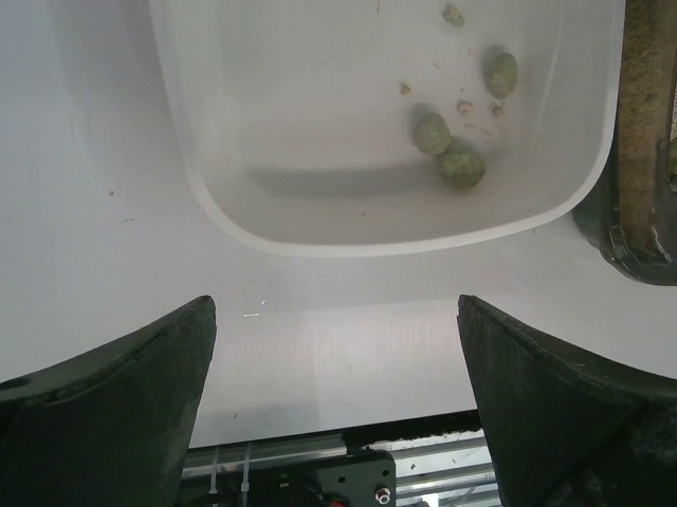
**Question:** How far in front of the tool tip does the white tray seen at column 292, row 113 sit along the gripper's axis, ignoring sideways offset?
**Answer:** roughly 7.6 inches

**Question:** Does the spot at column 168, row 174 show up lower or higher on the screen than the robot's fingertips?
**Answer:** higher

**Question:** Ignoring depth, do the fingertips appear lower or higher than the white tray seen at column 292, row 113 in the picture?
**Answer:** lower

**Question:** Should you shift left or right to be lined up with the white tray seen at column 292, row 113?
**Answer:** left

